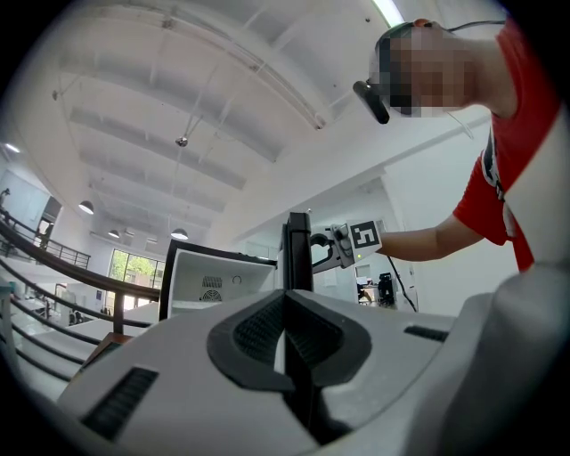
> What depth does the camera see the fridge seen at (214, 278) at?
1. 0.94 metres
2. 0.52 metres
2
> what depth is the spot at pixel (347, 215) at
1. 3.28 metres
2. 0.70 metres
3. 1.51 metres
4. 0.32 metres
1
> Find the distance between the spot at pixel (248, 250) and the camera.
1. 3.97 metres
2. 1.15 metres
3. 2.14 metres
1
